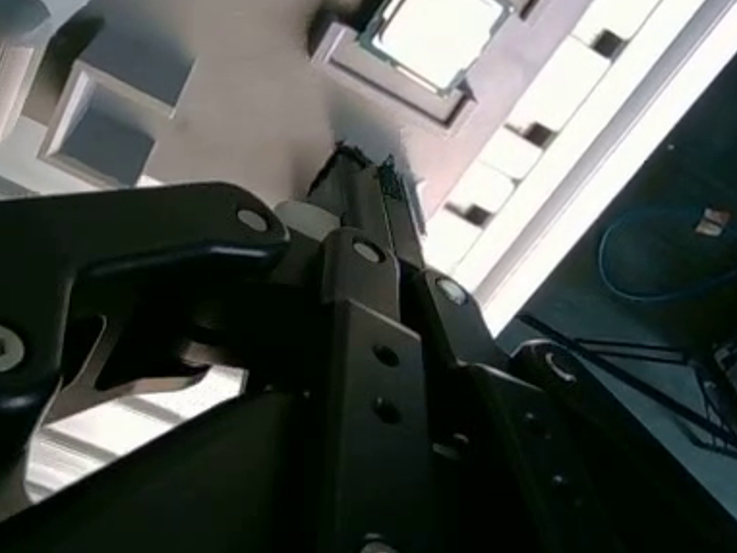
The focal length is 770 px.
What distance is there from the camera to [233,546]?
0.225 feet

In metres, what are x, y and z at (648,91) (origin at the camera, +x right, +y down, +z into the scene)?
(0.103, -0.068, 0.288)

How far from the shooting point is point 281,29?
0.848 ft

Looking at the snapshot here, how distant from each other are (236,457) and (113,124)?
0.718ft

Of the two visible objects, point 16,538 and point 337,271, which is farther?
point 337,271

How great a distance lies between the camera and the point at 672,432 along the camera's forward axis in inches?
62.89

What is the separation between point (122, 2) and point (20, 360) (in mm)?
210

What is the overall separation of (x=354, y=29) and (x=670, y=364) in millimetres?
1317

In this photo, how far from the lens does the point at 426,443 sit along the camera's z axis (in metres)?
0.084

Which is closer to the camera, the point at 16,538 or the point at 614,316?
the point at 16,538

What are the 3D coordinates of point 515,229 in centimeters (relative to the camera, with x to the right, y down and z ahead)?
(5.9, -1.9, 31.7)

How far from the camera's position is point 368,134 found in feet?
0.927

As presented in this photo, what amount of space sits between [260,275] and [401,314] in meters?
0.027

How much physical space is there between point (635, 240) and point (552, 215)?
3.652 ft

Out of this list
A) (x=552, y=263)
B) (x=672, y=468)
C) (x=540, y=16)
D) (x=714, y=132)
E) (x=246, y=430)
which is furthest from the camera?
(x=714, y=132)

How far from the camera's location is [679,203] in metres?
1.323

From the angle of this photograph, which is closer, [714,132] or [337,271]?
[337,271]

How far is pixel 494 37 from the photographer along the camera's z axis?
0.255 metres

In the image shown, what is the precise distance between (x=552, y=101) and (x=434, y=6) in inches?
2.61

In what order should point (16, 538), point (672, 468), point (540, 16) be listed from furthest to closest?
1. point (540, 16)
2. point (672, 468)
3. point (16, 538)

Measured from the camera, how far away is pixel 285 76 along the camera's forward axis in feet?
0.879

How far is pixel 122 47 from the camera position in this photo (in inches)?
9.62

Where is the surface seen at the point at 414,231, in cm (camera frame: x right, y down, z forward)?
(0.9, -0.9, 14.9)
